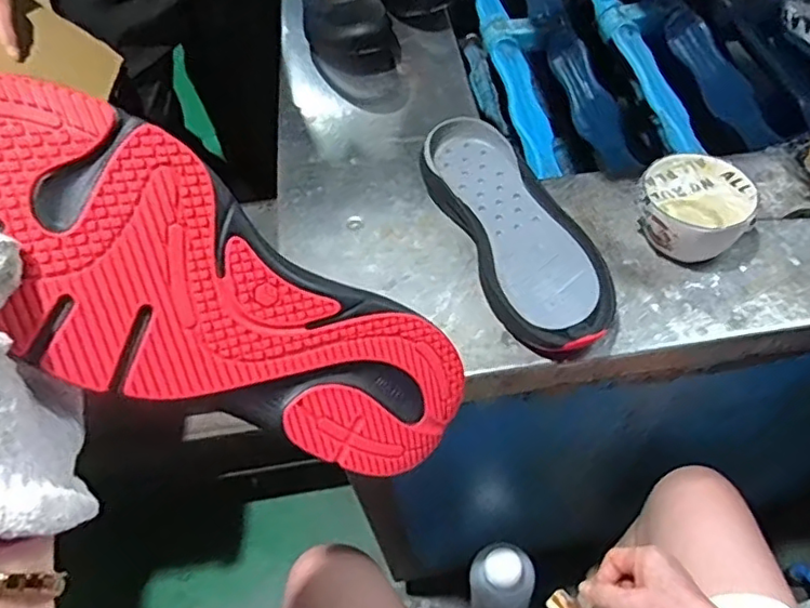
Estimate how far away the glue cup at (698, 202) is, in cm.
60.9
